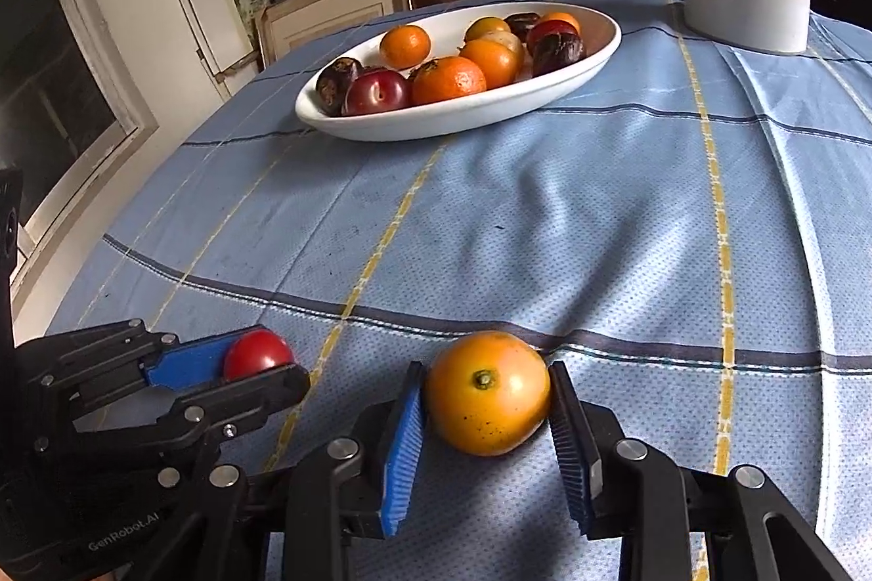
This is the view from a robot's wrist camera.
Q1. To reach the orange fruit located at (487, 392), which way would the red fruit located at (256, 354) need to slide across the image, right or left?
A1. right

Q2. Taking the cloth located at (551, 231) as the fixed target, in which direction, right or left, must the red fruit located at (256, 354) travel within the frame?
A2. right

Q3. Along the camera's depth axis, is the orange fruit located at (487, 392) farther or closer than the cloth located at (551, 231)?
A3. closer

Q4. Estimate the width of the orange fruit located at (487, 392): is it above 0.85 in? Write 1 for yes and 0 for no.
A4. 1

